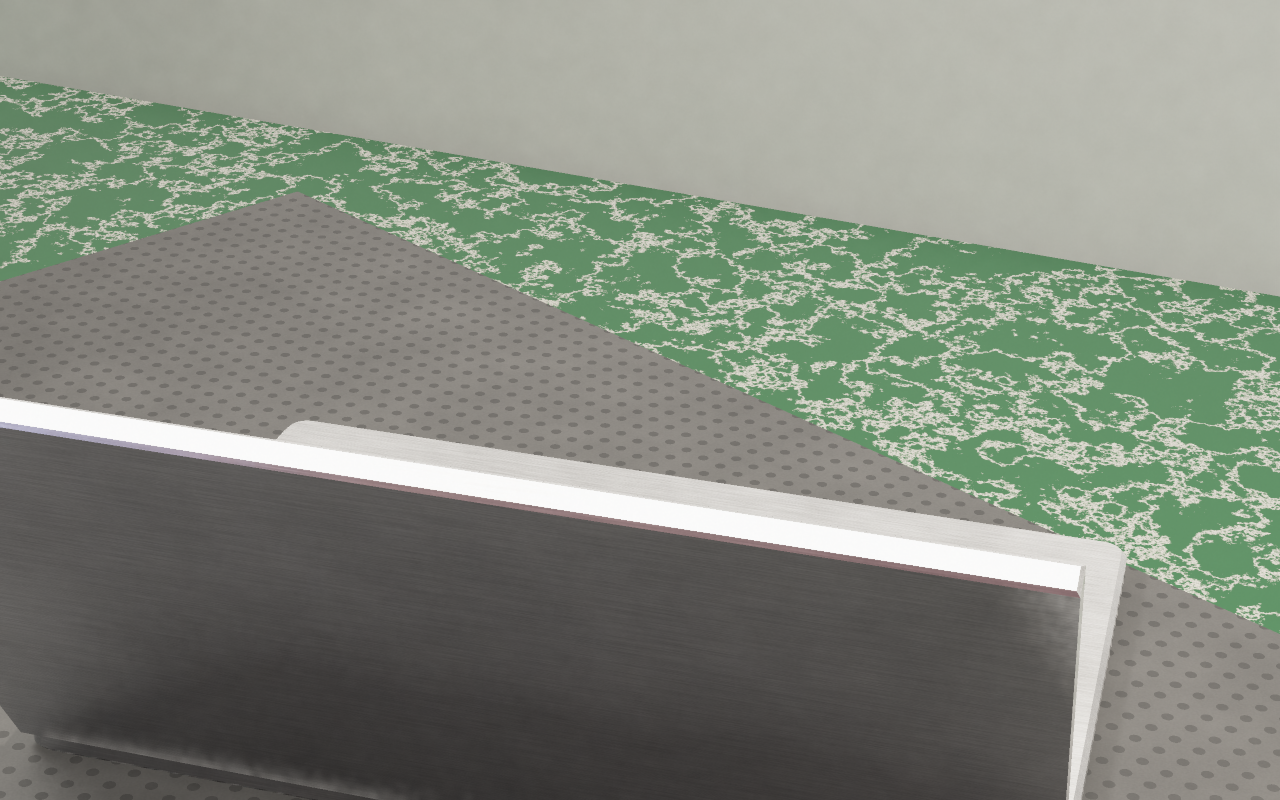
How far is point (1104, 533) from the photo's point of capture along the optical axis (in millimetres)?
2495

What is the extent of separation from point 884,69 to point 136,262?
84.09 inches

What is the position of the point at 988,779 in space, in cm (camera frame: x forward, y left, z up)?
(60.4, -8.6, -9.4)

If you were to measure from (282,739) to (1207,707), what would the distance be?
0.300 meters

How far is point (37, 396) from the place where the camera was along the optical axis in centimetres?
96.9

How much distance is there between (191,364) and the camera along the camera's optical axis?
99.9 centimetres

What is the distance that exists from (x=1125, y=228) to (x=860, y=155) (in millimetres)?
356

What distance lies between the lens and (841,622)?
0.551 m

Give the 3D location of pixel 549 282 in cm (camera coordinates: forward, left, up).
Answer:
(302.9, 11.2, 14.6)

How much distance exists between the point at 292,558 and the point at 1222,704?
13.53 inches

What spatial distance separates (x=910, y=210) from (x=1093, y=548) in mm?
2362

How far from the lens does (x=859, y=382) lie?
2.797m

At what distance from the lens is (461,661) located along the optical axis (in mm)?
622

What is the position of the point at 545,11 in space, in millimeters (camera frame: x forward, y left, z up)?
(3276, 127, 521)

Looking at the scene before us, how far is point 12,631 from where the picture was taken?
0.679 meters

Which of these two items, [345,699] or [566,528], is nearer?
[566,528]

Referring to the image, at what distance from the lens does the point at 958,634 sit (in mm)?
542

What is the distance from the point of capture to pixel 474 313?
1052 mm

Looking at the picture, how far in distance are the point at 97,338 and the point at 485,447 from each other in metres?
0.203

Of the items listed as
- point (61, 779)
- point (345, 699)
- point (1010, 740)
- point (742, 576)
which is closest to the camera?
point (742, 576)

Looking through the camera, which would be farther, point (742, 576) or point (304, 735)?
point (304, 735)

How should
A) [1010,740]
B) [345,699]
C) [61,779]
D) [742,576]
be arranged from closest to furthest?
[742,576] → [1010,740] → [345,699] → [61,779]
